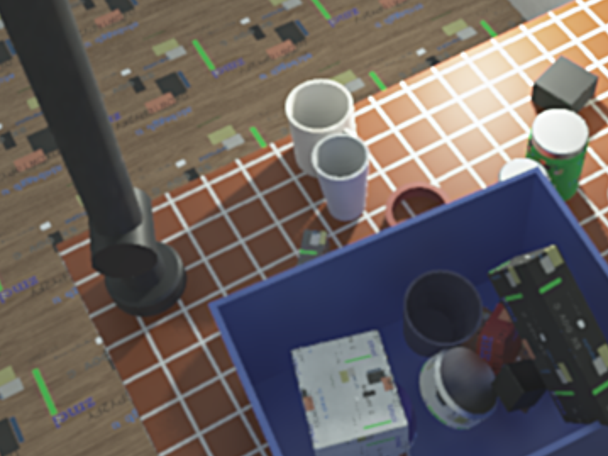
Depth estimate for the block at pixel (519, 385), please. about 0.93 m
How far off is the cup at pixel (341, 163) from whoever took this picture? about 1.27 m
Measure point (549, 66) to the block at pixel (519, 385), straight line. about 0.59 m
distance from camera to point (65, 117)? about 0.94 m
Tell me the distance from the camera to the box at pixel (563, 338). about 0.86 m
From this vantage point, how far off is point (339, 205)? about 1.25 m
